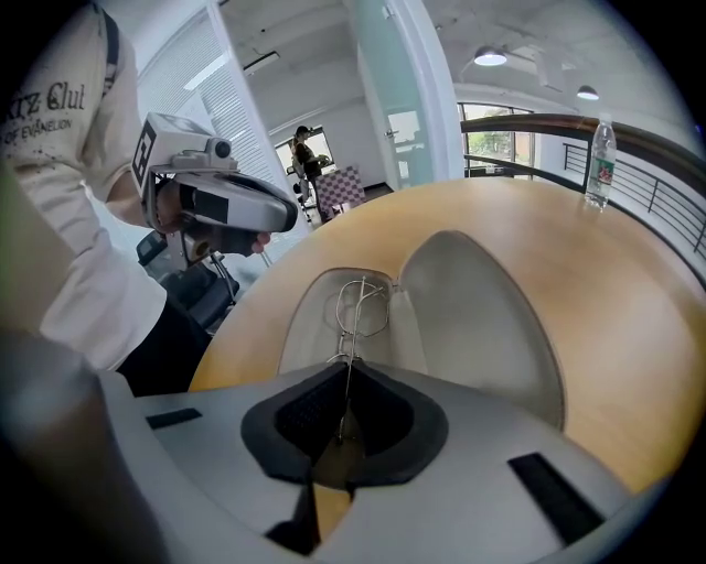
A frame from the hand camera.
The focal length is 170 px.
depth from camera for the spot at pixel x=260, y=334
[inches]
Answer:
7.4 inches
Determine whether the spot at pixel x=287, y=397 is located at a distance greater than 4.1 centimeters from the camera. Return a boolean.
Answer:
True
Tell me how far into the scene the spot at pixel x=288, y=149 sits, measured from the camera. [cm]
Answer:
277.4 centimeters
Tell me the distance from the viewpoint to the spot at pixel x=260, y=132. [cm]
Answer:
69.2 centimeters
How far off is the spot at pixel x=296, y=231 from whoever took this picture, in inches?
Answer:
44.0 inches
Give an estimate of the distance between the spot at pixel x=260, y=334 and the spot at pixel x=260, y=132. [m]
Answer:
1.102 meters
